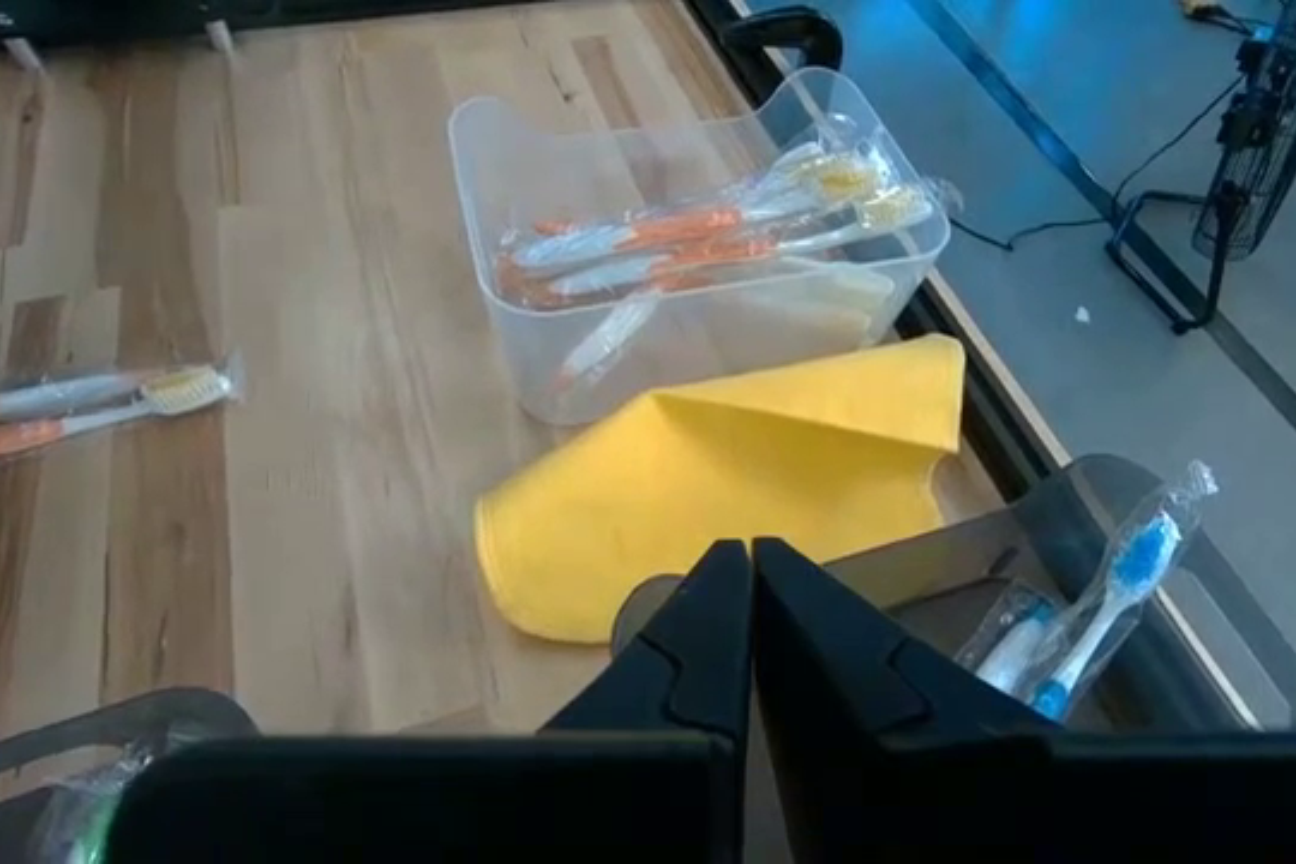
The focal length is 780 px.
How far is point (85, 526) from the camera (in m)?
0.302
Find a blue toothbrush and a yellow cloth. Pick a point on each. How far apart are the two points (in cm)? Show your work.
Blue toothbrush: pixel (1141, 565), depth ≈ 24.4 cm
Yellow cloth: pixel (790, 452), depth ≈ 32.7 cm
Gap in the image plane ≈ 10.5 cm
Depth gap = 32.7 − 24.4 = 8.3 cm
Total distance = √(gap in the image plane² + depth gap²) = √(10.5² + 8.3²) = 13.4 cm
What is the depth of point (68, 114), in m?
0.440
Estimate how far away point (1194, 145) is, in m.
2.130
